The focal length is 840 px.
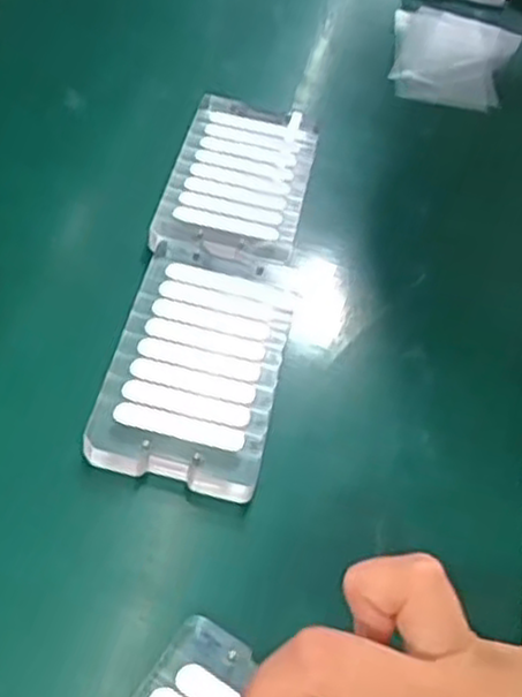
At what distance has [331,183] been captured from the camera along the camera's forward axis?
44.4 cm

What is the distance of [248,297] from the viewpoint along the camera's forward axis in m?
0.380

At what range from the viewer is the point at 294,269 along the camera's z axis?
1.294ft

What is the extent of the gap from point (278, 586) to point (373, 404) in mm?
98

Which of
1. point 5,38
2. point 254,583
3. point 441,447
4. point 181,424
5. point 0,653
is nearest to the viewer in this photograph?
point 0,653

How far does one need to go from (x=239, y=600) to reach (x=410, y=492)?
0.287 feet

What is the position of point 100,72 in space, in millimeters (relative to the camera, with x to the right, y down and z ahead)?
(-96, -163, 500)

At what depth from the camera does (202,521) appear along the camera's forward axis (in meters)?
0.314

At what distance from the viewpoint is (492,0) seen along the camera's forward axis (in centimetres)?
59.9

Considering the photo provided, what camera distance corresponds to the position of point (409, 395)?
0.372 metres

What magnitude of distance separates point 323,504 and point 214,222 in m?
0.151

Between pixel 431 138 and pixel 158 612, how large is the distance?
0.317 m

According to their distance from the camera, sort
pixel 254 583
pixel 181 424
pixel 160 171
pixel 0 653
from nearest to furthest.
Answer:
pixel 0 653
pixel 254 583
pixel 181 424
pixel 160 171

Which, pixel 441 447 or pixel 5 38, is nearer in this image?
pixel 441 447

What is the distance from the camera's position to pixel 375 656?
0.693ft

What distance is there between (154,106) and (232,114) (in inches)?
1.91

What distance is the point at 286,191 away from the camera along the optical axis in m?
0.430

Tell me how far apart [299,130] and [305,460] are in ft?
0.678

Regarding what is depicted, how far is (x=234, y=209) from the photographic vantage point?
41.4cm

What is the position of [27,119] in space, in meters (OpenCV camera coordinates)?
(-0.130, -0.127, 0.463)

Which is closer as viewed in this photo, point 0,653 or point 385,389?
point 0,653

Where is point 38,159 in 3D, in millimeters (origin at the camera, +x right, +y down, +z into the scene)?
(-119, -100, 444)

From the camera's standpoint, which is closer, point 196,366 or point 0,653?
point 0,653
